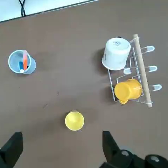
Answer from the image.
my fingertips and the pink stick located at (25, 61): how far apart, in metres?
0.44m

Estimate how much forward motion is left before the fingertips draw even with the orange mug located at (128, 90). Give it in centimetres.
31cm

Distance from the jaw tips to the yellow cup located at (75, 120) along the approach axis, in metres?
0.41m

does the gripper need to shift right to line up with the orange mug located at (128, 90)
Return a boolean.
True

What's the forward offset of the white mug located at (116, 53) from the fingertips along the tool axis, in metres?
0.32m

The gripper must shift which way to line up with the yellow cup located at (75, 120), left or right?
Right

